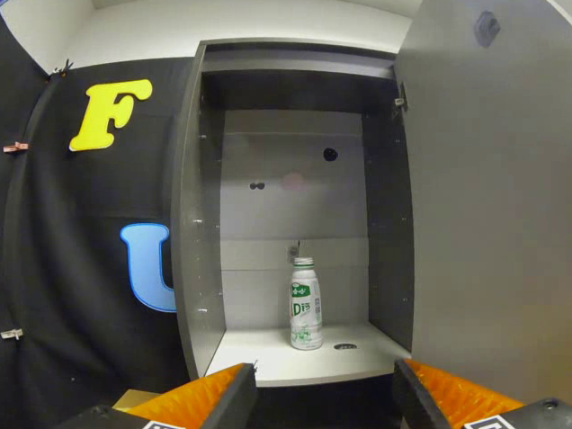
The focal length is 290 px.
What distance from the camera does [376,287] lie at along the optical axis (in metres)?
0.589

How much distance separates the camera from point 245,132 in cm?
67.6

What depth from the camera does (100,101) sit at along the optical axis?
2.557 feet

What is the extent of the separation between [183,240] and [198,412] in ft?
0.942

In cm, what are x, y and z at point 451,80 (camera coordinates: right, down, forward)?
(20.0, -19.6, 28.0)

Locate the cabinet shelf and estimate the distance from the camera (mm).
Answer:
[303, 361], 432 mm

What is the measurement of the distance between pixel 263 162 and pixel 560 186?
0.596m

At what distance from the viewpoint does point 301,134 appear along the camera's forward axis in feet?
2.255

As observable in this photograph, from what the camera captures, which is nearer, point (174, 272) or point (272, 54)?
point (174, 272)

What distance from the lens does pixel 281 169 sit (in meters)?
0.671

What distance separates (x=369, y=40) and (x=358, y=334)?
1330mm

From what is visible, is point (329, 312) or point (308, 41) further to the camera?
point (329, 312)

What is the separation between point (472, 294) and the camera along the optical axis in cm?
26.0

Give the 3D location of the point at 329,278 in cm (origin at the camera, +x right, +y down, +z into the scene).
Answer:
(10.0, 16.8, 64.5)

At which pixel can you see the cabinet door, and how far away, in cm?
[518,199], 20.0 cm

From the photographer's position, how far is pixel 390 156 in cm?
49.8

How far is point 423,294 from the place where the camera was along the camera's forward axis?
1.186ft

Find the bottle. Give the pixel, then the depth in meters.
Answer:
(305, 305), 0.495 meters

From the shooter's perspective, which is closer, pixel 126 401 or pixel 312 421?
pixel 312 421

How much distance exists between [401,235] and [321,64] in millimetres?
367
